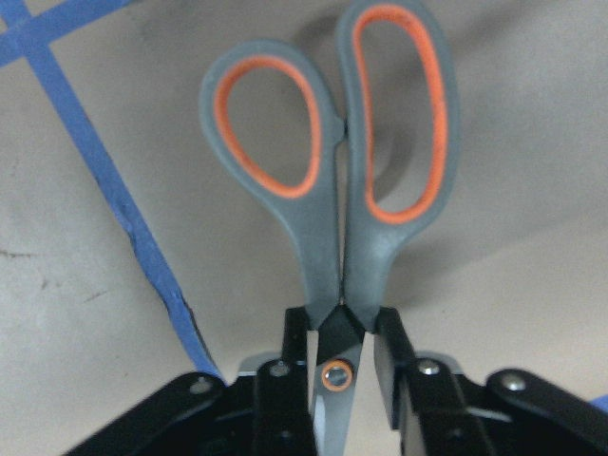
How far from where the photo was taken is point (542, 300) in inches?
7.33

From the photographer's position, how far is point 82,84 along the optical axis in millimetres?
164

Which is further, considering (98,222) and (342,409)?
(98,222)

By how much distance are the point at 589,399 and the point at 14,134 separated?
26.4 cm

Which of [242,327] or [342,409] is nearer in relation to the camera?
[342,409]

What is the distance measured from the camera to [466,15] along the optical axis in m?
0.166

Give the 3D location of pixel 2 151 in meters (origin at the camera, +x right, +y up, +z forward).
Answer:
(-0.116, 0.029, 0.166)

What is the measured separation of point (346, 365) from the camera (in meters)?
0.140

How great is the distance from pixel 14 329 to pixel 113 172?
76mm

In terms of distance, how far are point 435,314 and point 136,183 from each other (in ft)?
0.435

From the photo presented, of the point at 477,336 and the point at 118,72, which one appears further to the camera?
the point at 477,336

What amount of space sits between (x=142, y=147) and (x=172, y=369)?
3.59 inches

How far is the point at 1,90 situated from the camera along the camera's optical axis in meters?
0.163

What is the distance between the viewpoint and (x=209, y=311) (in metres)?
0.180

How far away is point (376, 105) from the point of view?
169mm

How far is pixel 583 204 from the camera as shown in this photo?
180mm

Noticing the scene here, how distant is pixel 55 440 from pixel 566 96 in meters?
0.253

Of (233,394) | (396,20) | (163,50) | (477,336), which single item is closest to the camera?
(233,394)

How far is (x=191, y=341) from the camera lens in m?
0.183

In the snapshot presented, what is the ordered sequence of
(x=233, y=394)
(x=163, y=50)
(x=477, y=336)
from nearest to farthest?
(x=233, y=394) < (x=163, y=50) < (x=477, y=336)

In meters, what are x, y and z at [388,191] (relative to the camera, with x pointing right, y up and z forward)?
(0.032, 0.014, 0.175)

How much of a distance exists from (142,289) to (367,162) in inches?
4.14

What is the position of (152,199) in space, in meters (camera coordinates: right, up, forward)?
(-0.061, 0.011, 0.172)
